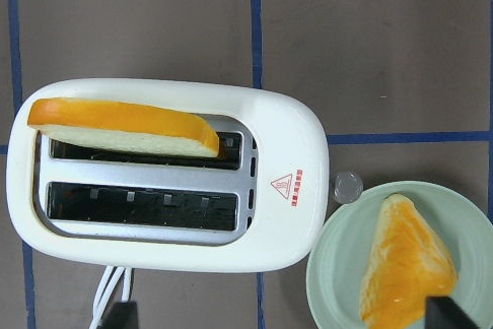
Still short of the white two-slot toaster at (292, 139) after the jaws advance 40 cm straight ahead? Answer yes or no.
No
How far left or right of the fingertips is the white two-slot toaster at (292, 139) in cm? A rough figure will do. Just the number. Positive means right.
2
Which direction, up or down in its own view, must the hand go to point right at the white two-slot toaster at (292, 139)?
up
